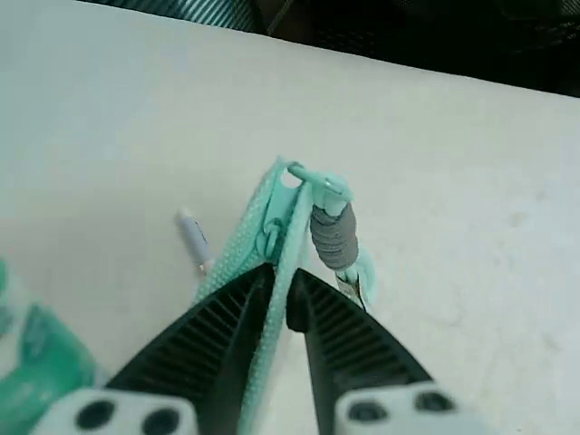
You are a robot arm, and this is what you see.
the spot at x=227, y=102 or the spot at x=178, y=384 farther away:
spot at x=227, y=102
the mint pouch at x=273, y=227 or the spot at x=553, y=273 farther away:
spot at x=553, y=273
the spot at x=46, y=163 or the spot at x=494, y=272 farther away:
spot at x=46, y=163
